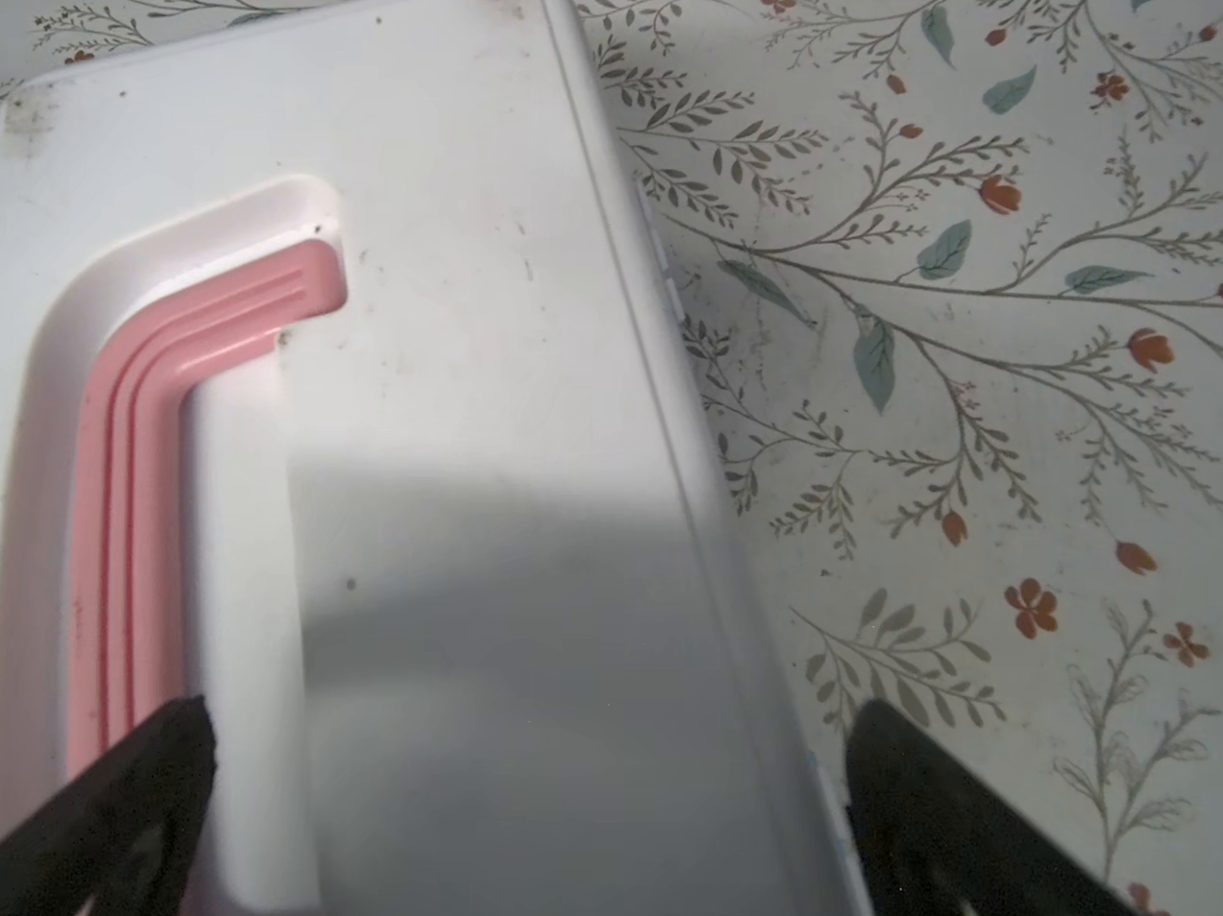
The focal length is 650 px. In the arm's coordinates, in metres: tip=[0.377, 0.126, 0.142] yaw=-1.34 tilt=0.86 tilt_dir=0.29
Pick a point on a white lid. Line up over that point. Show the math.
White lid: at (438, 256)
Where the gripper would land: (522, 734)
Gap right in the image ≈ -0.016 m
Gap up in the image ≈ 0.077 m
Image right, in the arm's axes = (cos(yaw), sin(yaw)) = (cos(-1.34), sin(-1.34)) = (0.229, -0.973)
Image up, in the arm's axes = (-sin(yaw), cos(yaw)) = (0.973, 0.229)
Move = gap right × image right + gap up × image up = -0.016 × (0.229, -0.973) + 0.077 × (0.973, 0.229) = (0.071, 0.033) m
Target = tip + move = (0.377, 0.126) + (0.071, 0.033) = (0.448, 0.159) m
Length of the move = √(0.071² + 0.033²) = 0.078 m
Lined up before the move (within 0.02 m)? 0.078 ≥ 0.02, so no
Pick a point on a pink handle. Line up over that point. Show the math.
Pink handle: at (140, 455)
Where the gripper would land: (522, 734)
Gap right in the image ≈ -0.072 m
Gap up in the image ≈ 0.043 m
Image right, in the arm's axes = (cos(yaw), sin(yaw)) = (cos(-1.34), sin(-1.34)) = (0.229, -0.973)
Image up, in the arm's axes = (-sin(yaw), cos(yaw)) = (0.973, 0.229)
Move = gap right × image right + gap up × image up = -0.072 × (0.229, -0.973) + 0.043 × (0.973, 0.229) = (0.025, 0.080) m
Target = tip + move = (0.377, 0.126) + (0.025, 0.080) = (0.402, 0.206) m
Length of the move = √(0.025² + 0.080²) = 0.084 m
Lined up before the move (within 0.02 m)? 0.084 ≥ 0.02, so no
